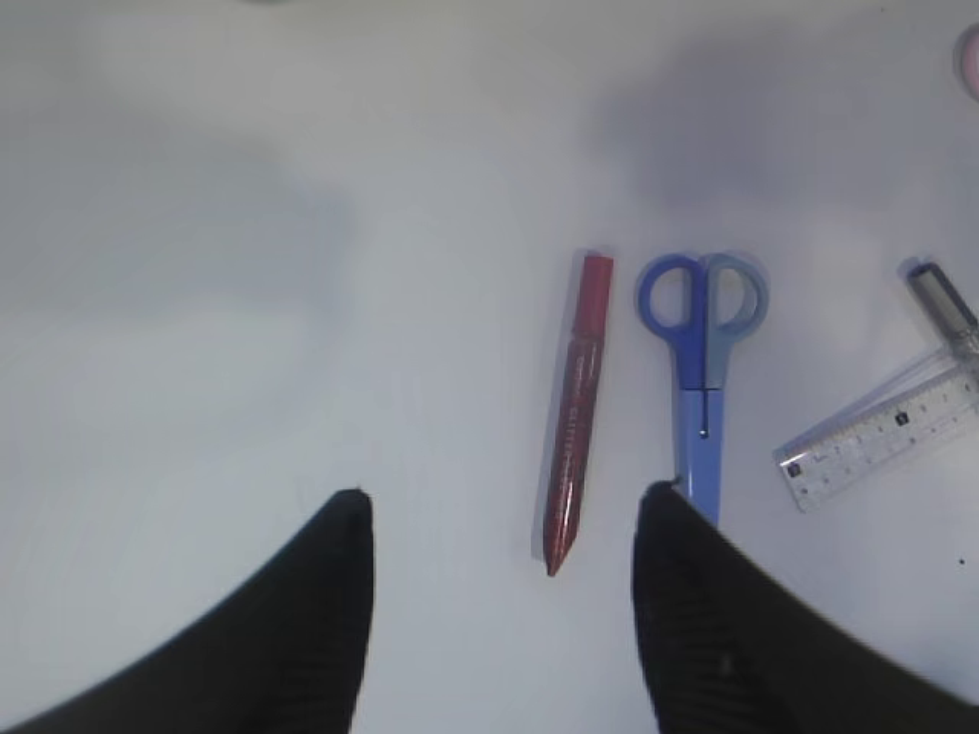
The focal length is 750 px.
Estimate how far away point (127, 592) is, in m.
0.298
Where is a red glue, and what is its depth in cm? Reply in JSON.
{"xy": [574, 405], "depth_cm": 30.3}
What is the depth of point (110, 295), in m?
0.293
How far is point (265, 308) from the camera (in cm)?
29.9
